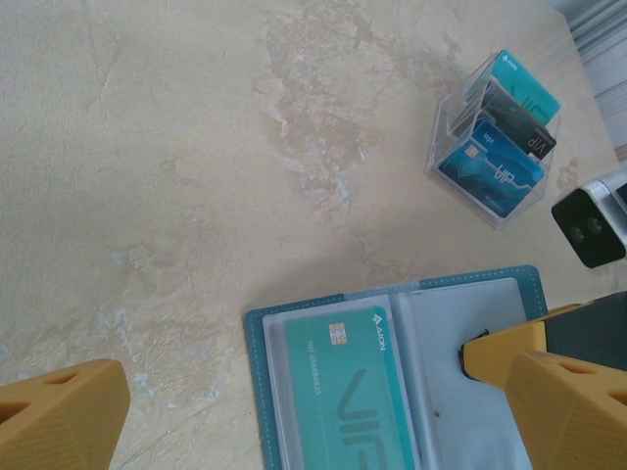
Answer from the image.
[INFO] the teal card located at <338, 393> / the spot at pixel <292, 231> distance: 4.1 in
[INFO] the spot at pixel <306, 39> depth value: 12.5 in
